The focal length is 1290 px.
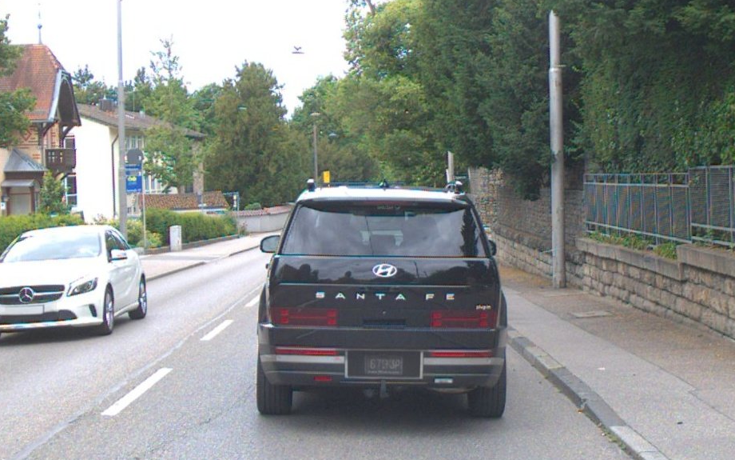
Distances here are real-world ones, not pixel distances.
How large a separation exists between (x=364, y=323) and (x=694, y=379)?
3615 millimetres

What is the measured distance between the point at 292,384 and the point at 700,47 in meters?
7.67

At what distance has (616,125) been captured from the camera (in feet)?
65.0

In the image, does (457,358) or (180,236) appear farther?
(180,236)

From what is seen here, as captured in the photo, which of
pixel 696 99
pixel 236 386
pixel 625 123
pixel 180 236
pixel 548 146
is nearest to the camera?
pixel 236 386

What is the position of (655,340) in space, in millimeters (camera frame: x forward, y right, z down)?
(14139, 3144, 1147)

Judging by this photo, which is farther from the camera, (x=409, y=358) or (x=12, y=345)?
(x=12, y=345)

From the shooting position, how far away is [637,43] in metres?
14.1

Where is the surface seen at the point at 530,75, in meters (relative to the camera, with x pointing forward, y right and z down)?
(23.53, 2.97, -2.68)

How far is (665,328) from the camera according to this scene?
1542 centimetres

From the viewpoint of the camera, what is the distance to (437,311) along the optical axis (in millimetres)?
8779

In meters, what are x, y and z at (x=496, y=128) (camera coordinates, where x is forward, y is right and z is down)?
(24.27, 2.42, -1.82)

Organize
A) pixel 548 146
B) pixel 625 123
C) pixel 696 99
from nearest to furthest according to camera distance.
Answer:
pixel 696 99
pixel 625 123
pixel 548 146

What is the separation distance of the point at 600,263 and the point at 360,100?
3834 cm

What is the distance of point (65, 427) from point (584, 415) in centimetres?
397

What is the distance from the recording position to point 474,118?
28.5 m

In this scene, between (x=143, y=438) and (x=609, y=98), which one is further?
(x=609, y=98)

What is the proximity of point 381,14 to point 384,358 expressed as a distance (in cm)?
6421

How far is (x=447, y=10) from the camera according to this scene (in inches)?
1154

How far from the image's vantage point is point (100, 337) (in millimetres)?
17053

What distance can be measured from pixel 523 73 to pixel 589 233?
200 inches

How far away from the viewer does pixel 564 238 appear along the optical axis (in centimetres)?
2340

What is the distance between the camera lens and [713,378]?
435 inches
